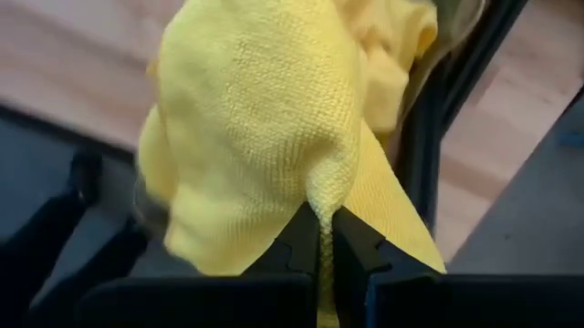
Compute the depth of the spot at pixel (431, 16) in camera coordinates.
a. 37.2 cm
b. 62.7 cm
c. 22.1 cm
c
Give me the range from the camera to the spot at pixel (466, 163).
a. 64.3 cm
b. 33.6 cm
b
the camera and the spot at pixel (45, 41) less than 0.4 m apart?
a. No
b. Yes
b
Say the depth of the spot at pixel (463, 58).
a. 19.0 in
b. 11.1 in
b
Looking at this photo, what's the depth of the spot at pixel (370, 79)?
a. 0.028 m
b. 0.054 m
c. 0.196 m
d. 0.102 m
c
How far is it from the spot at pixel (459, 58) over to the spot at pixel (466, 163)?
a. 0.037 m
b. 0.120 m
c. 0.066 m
b
